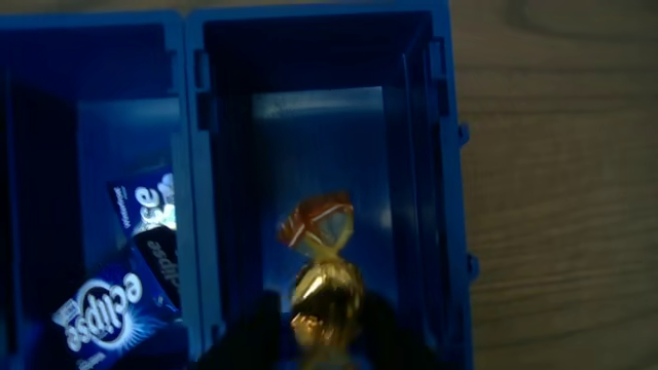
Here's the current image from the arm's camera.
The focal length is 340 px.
Ranking the flat blue gum packet at [135, 278] and the spot at [366, 272] by distance from the camera, which comes out farther?
A. the flat blue gum packet at [135, 278]
B. the spot at [366, 272]
B
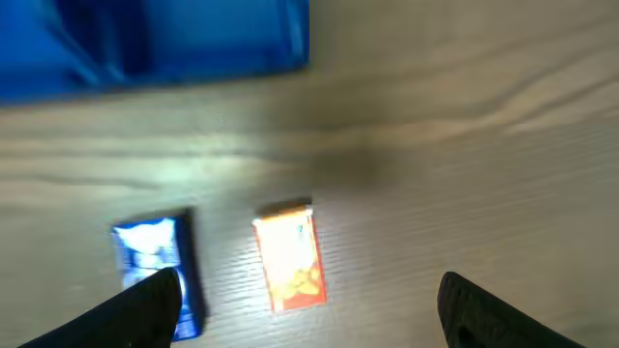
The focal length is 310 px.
Ranking the spot at [455, 164] and the spot at [59, 194] by distance from the camera, which comes out farther?
A. the spot at [455, 164]
B. the spot at [59, 194]
A
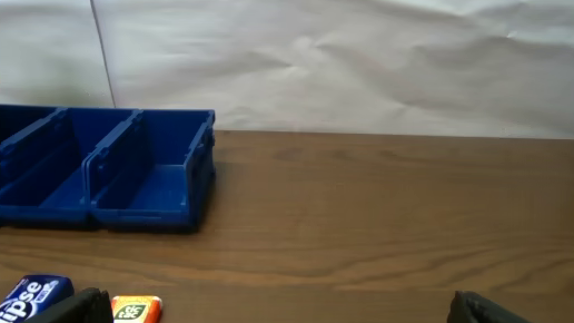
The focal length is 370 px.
Ranking the white sheet at [376, 54] and the spot at [523, 228] by distance from the camera, which comes out farther?
A. the white sheet at [376, 54]
B. the spot at [523, 228]
A
